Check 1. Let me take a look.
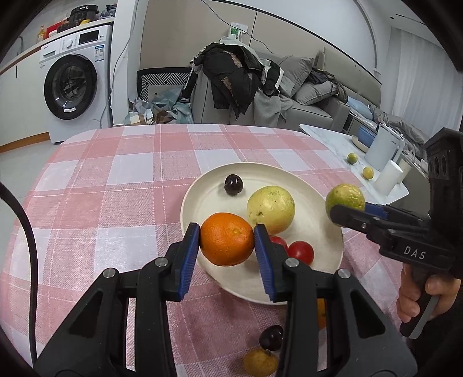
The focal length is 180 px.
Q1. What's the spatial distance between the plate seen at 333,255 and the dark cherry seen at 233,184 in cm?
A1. 15.3 centimeters

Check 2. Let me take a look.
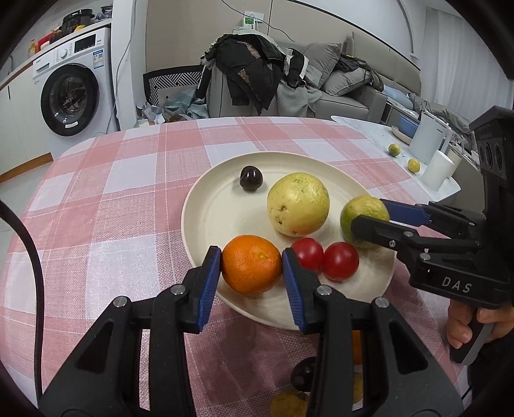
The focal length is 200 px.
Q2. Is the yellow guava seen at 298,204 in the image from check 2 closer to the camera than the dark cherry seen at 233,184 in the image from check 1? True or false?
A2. True

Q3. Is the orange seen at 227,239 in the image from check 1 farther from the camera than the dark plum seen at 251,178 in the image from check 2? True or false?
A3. False

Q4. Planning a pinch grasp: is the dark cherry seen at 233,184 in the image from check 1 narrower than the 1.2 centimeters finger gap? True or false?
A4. False

